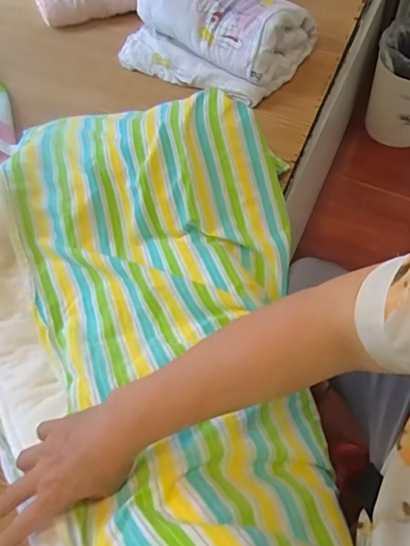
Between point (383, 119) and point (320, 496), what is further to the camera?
point (383, 119)

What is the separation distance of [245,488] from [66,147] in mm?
580

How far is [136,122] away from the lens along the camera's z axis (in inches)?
29.68

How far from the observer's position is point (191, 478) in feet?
1.383

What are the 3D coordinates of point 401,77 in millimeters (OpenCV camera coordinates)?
(512, -509, 1094)

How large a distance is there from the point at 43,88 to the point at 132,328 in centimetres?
64.4

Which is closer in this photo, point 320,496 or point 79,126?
point 320,496

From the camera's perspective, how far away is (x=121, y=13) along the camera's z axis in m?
1.049

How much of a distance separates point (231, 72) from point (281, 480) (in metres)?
0.728

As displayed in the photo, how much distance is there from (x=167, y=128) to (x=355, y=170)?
758 millimetres

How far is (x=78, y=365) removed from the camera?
1.905ft

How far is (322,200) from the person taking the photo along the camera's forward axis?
123.7 centimetres

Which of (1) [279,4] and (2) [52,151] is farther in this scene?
(1) [279,4]

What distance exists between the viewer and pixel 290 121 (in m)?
0.857

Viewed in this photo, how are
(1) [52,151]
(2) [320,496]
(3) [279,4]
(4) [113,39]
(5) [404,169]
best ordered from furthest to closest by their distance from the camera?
(5) [404,169] > (4) [113,39] > (3) [279,4] > (1) [52,151] > (2) [320,496]

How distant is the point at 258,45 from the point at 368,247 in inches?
24.23

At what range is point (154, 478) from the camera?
1.391 ft

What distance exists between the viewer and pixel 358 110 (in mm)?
1246

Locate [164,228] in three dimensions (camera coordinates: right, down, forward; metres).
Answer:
(-0.062, -0.072, 0.708)

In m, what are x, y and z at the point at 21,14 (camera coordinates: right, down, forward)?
(-0.446, -0.631, 1.081)

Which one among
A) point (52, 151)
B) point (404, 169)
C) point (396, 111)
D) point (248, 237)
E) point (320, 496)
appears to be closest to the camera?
point (320, 496)

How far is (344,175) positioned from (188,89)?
55.1 cm

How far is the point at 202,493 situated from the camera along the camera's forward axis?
40.8 cm
